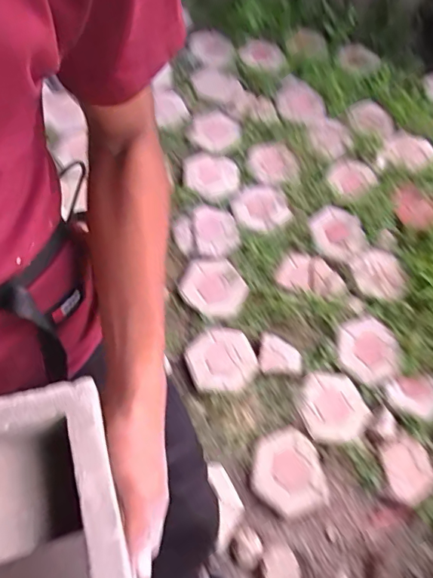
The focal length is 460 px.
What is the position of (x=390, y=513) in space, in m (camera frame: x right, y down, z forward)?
(0.463, 0.597, 1.219)

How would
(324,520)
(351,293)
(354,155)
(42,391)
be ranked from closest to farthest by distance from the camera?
(42,391)
(324,520)
(351,293)
(354,155)

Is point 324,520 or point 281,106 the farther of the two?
point 281,106

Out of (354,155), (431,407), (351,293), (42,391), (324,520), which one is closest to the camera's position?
(42,391)

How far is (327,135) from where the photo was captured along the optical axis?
1.779 m

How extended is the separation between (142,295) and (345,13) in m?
1.950

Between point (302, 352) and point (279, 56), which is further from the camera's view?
point (279, 56)

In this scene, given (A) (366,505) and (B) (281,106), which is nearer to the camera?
(A) (366,505)

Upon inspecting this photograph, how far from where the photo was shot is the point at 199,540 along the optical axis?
27.57 inches

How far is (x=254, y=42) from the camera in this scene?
1.886 m

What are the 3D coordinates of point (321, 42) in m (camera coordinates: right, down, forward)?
(0.451, -1.057, 1.966)

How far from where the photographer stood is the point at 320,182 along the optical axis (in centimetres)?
166.3

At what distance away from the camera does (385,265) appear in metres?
1.537

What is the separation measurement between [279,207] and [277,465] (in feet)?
2.797

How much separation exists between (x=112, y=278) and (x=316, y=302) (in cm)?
116.8

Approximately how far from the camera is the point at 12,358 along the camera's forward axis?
0.406 metres

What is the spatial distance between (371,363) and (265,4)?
150.4cm

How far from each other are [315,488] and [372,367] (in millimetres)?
411

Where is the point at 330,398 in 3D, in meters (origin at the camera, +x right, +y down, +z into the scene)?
(0.333, 0.320, 1.346)

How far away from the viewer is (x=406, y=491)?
125.5 cm

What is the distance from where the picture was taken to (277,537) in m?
1.166

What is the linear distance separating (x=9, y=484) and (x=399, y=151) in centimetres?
181.1

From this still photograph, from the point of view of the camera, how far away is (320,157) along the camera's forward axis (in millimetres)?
1703
